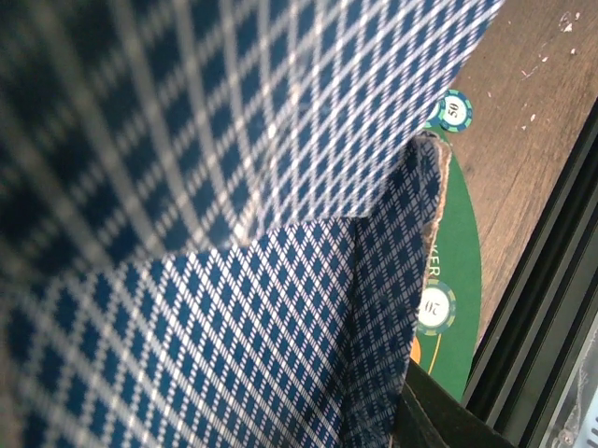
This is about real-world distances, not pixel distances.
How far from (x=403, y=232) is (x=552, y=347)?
366 millimetres

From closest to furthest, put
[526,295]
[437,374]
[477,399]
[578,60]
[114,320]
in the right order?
[114,320]
[437,374]
[477,399]
[526,295]
[578,60]

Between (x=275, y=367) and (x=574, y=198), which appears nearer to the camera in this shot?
(x=275, y=367)

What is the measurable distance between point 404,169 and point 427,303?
21.9 cm

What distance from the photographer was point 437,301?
0.260 m

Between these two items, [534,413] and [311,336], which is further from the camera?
[534,413]

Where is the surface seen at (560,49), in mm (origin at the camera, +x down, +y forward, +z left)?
(-183, 371, -264)

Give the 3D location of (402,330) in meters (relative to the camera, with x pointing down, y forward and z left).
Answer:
(0.018, 0.064, -0.017)

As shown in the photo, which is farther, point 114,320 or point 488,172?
point 488,172

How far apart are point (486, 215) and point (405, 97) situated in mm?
319

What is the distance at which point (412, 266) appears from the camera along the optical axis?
61mm

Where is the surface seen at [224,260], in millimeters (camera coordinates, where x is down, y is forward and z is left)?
(5, 55, 12)

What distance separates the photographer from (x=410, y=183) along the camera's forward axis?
0.197ft

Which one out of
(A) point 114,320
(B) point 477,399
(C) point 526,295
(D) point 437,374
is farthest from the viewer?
(C) point 526,295

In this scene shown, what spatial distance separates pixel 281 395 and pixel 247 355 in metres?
0.013

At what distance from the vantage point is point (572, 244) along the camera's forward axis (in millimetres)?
350

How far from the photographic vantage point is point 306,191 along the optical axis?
6.0 centimetres

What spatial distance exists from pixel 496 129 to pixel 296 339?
353 millimetres

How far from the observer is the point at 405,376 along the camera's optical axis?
65 millimetres

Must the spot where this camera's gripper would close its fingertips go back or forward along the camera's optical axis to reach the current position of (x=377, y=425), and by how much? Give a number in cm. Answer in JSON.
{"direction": "back", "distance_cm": 2.8}

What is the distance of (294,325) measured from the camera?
0.217ft

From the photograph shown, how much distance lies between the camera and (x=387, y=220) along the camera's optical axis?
64 millimetres

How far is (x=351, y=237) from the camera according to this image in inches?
2.78

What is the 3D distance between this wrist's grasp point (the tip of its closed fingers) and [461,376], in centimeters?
27.0

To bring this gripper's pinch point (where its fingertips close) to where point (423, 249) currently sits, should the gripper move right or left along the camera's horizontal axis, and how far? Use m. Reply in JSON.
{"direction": "right", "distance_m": 0.019}

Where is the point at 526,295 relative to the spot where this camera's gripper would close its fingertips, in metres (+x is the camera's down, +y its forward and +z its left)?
(0.031, 0.254, -0.214)
